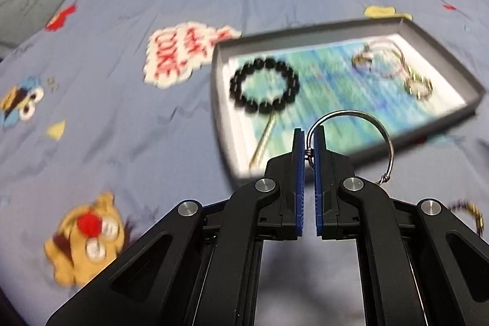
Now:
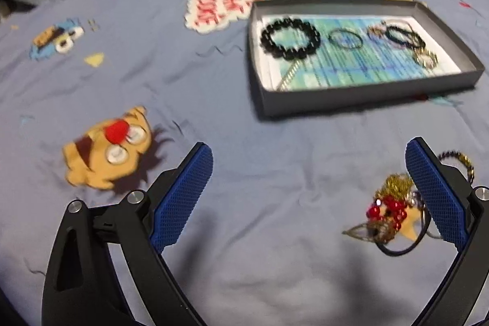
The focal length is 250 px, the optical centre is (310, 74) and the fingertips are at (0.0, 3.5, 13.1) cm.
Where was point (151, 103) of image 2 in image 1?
[119, 183]
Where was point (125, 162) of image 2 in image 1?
[104, 259]
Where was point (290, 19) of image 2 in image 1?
[261, 59]
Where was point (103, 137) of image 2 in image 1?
[77, 233]
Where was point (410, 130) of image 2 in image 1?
[411, 186]
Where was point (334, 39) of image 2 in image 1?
[313, 77]
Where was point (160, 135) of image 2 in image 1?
[133, 229]
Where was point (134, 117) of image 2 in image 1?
[103, 208]
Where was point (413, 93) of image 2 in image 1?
[411, 139]
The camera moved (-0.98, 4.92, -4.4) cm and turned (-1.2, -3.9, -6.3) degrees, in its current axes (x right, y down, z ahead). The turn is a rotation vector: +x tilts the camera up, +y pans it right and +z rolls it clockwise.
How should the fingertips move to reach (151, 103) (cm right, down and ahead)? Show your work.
Same point in image 1: (119, 183)
Lens distortion: too large to triangulate
Depth by eye ≈ 21.6 cm
Right of the camera ≈ -16.0 cm
Down from the camera ≈ 2.9 cm
From the fingertips = (right, down, depth) - fingertips = (-16.0, 2.9, 21.6) - (0.0, 3.5, 13.1) = (-16.0, -0.6, 8.5) cm
Would the fingertips close on that exact spot? no
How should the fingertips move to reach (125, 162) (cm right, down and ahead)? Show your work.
Same point in image 1: (104, 259)
Lens distortion: too large to triangulate
Depth by eye ≈ 16.1 cm
Right of the camera ≈ -15.8 cm
Down from the camera ≈ 7.5 cm
From the fingertips = (right, down, depth) - fingertips = (-15.8, 7.5, 16.1) - (0.0, 3.5, 13.1) = (-15.8, 4.0, 3.0) cm
Would the fingertips close on that exact spot? no
